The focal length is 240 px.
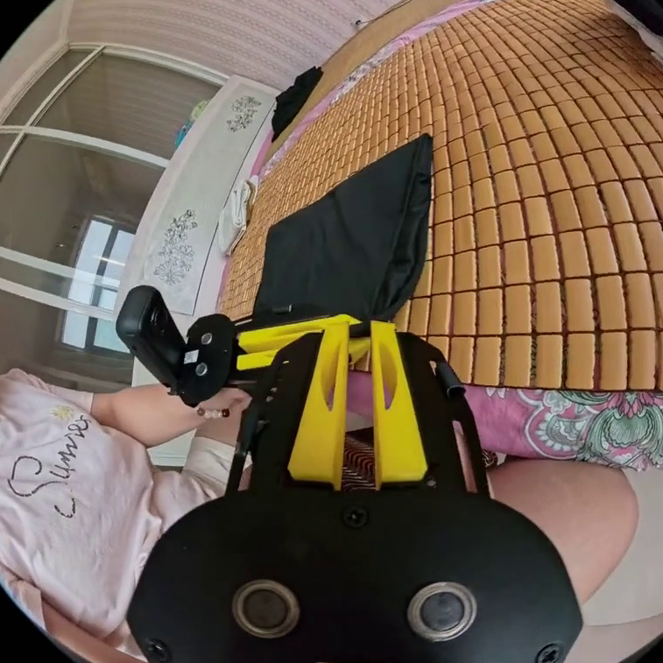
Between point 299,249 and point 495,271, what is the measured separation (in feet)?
1.264

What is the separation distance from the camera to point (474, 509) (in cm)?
4.1

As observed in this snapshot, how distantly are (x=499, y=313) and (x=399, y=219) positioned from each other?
0.153 m

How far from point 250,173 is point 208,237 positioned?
19.53 inches

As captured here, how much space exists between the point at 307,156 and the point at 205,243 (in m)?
0.861

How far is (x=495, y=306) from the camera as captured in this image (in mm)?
173

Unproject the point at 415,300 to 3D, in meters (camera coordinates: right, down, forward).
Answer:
(0.087, -0.032, 0.243)

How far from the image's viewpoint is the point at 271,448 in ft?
0.216

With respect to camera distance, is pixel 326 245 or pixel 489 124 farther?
pixel 326 245

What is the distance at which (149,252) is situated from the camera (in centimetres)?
107.9

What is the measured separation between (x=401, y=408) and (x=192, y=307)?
4.527ft

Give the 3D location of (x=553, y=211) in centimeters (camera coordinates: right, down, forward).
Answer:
(18.2, -10.0, 13.4)

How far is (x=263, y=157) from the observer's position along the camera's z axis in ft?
4.241

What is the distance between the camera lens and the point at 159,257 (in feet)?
3.639

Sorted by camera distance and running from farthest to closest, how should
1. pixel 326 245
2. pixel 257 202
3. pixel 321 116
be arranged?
pixel 257 202 > pixel 321 116 > pixel 326 245

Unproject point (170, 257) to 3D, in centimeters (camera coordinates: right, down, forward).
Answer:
(-87.2, -38.6, 113.5)

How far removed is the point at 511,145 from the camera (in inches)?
6.40

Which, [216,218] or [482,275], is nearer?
[482,275]

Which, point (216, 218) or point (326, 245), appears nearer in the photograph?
point (326, 245)

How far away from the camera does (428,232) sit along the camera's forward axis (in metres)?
0.241

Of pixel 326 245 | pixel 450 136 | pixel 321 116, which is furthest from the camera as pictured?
pixel 321 116

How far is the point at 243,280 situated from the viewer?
83.2 centimetres

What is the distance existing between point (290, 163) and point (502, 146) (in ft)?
2.577
